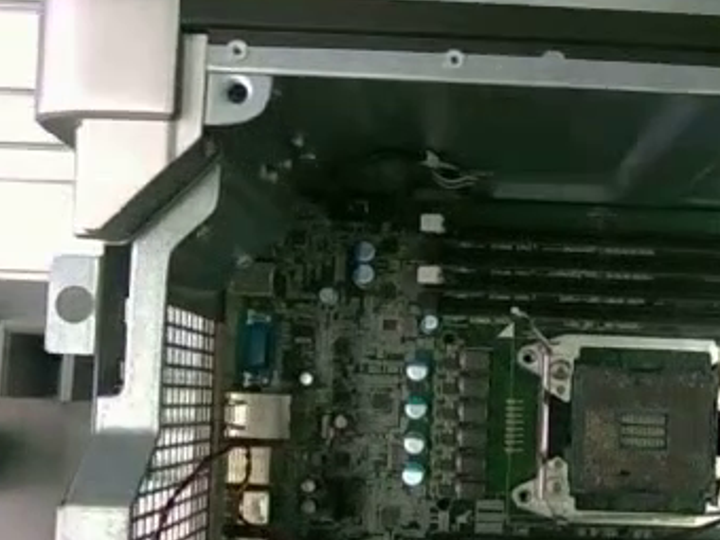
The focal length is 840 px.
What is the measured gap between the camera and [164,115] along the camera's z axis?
20.4 centimetres

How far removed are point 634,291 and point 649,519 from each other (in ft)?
0.304

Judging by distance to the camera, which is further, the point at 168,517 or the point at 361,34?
the point at 168,517

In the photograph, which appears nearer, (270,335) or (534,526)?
(534,526)

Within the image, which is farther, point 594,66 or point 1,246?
point 1,246

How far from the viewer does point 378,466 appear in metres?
0.334

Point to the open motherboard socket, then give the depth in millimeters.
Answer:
(640,422), 323 millimeters

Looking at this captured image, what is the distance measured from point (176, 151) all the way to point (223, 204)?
0.079 feet

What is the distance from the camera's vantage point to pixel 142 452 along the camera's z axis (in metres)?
0.203

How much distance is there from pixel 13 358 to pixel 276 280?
10.3cm

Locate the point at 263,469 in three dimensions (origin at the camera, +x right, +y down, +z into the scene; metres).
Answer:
(-0.035, 0.074, 0.311)

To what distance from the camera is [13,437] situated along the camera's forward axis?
364 mm

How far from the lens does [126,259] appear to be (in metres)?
0.217

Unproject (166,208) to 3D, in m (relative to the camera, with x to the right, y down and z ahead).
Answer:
(-0.047, -0.014, 0.216)

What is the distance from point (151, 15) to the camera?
0.207 m

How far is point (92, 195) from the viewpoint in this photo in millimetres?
207

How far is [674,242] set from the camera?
33.3 cm

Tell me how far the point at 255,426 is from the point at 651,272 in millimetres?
168
